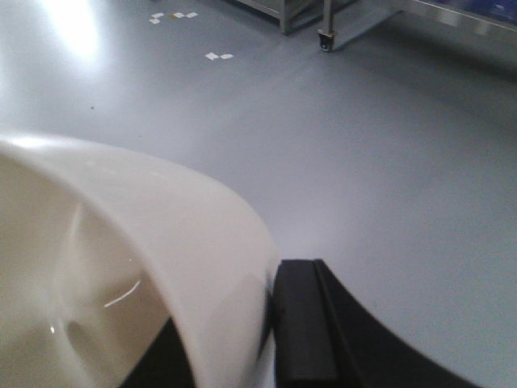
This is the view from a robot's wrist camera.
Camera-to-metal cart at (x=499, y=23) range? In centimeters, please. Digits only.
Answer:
134.8
